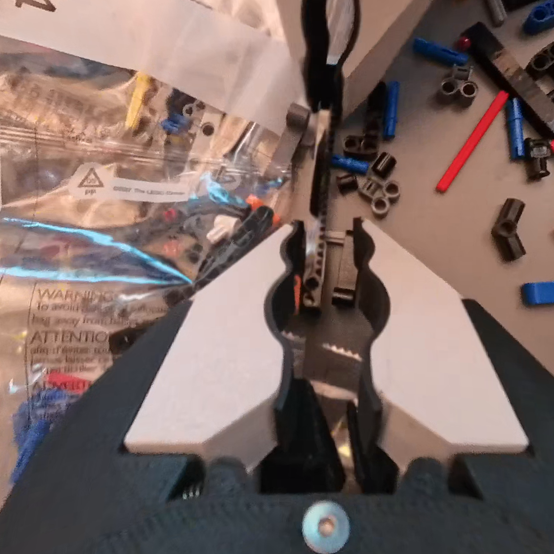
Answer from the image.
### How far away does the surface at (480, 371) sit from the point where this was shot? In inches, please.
3 in

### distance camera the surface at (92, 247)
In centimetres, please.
13 cm

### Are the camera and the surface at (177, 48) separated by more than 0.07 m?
Yes

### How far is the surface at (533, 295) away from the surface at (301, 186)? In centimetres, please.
10 cm

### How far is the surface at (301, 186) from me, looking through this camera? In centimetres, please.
16 cm

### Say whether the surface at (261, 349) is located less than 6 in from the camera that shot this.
Yes

